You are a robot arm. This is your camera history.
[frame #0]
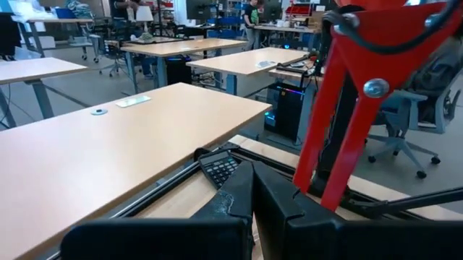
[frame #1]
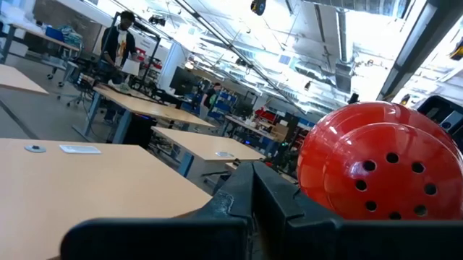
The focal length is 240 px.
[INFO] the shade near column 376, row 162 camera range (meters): 0.13
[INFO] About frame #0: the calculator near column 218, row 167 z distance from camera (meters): 0.78
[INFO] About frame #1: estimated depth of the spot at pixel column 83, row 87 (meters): 3.50
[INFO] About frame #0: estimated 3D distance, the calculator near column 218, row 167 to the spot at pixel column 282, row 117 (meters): 1.84
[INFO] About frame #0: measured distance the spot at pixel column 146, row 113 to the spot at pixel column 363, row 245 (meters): 1.26
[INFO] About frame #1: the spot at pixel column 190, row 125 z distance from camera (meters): 3.60
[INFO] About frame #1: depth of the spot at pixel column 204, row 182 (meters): 3.40
